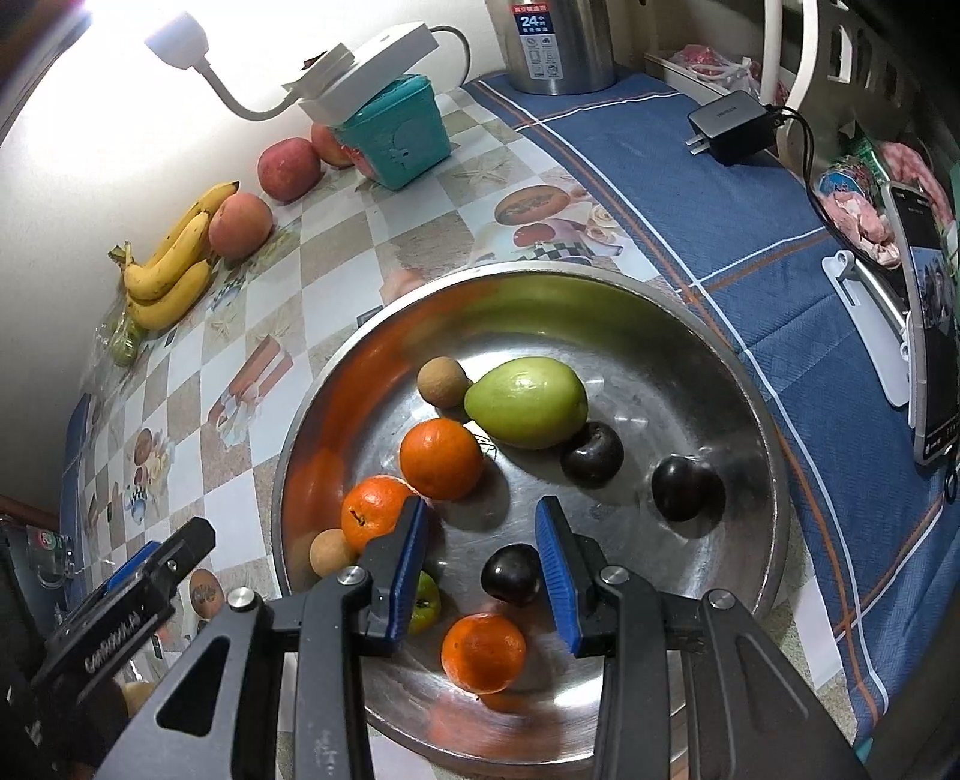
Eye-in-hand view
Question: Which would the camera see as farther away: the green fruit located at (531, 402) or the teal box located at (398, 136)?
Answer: The teal box.

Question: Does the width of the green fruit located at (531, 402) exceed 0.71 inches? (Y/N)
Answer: Y.

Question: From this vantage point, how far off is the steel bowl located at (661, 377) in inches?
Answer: 6.3 inches.

